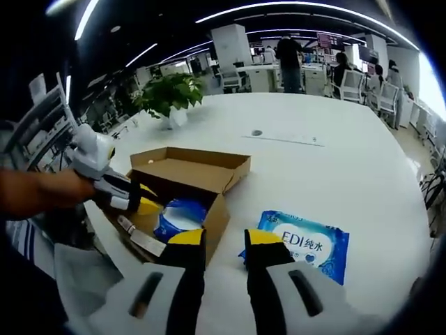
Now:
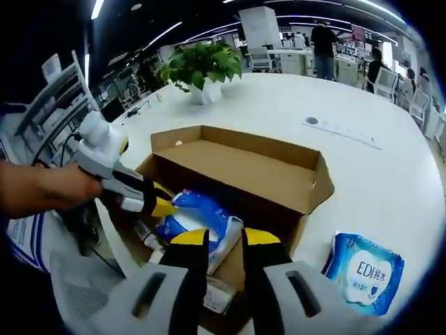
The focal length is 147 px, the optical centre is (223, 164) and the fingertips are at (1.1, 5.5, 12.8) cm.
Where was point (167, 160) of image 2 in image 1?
[143, 173]
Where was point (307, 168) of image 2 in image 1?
[232, 168]
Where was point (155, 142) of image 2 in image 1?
[133, 161]
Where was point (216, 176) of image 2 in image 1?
[177, 180]
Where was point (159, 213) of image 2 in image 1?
[145, 212]
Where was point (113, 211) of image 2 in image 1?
[103, 209]
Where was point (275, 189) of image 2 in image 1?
[210, 183]
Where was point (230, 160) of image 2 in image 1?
[184, 169]
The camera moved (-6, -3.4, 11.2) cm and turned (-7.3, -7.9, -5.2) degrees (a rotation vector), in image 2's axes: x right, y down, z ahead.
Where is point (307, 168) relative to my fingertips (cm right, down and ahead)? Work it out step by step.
Same point in image 1: (232, 168)
Lens distortion: too large to triangulate
Depth ≈ 25.0 cm
Right of the camera ≈ 16.2 cm
Down from the camera ≈ 0.7 cm
Offset = (right, down, depth) - fingertips = (16.2, 0.7, 25.0) - (1.1, 5.5, 12.8) = (15.1, -4.8, 12.2) cm
Is that point where the fingertips would close? no
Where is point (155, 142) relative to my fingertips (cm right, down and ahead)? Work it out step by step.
Same point in image 1: (133, 161)
Lens distortion: too large to triangulate
Depth ≈ 28.4 cm
Right of the camera ≈ -14.4 cm
Down from the camera ≈ -4.7 cm
Offset = (right, down, depth) - fingertips = (-14.4, -4.7, 28.4) - (1.1, 5.5, 12.8) = (-15.5, -10.2, 15.6) cm
Is that point where the fingertips would close? no
